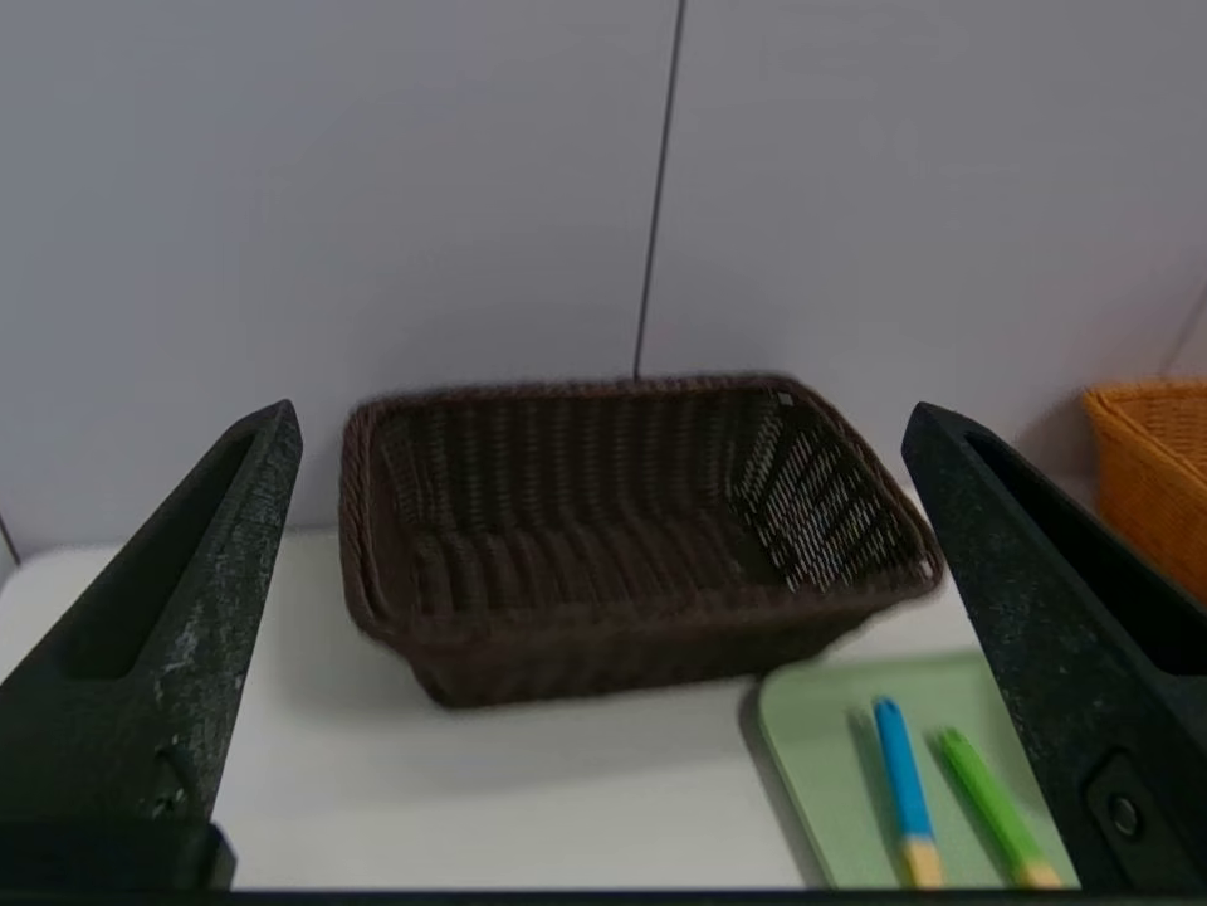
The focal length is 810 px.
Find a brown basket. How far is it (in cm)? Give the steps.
Position in the image: (617, 536)
Opposite edges: (623, 382), (654, 685)
Apparent size = sqrt((654 - 623)**2 + (685 - 382)**2) = 305 px
Real size ~ 18.5 cm
Distance = focal length * real size / apparent size = 810 * 18.5 / 305 = 49.1 cm
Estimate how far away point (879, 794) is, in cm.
40.2
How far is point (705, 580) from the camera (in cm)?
51.4
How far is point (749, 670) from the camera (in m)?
0.45
